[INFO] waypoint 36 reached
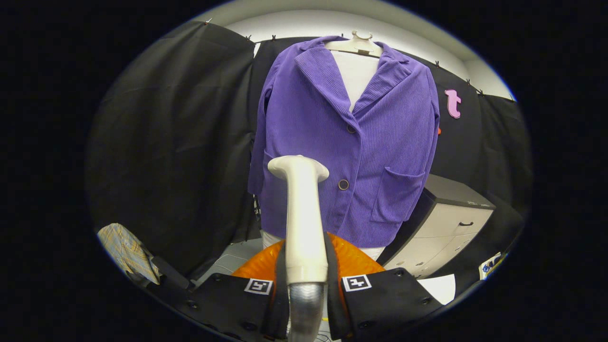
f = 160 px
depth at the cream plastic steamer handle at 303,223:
0.119 metres
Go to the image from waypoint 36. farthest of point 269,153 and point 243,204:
point 243,204
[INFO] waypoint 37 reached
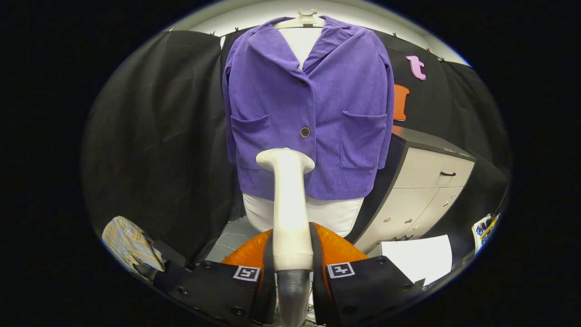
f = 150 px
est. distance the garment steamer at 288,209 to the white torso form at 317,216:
0.340 metres
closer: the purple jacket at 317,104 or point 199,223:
the purple jacket at 317,104
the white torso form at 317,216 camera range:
0.431 metres
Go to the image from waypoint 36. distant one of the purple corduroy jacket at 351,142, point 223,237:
point 223,237
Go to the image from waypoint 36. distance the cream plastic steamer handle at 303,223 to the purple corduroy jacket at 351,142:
0.237 metres
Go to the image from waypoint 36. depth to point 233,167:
1.057 metres
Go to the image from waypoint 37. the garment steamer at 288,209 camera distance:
0.124 metres
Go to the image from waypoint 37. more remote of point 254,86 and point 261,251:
point 254,86
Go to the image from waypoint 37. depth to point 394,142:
0.359 metres
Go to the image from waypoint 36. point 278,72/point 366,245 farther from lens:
point 366,245
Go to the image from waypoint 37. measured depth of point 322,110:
0.299 metres
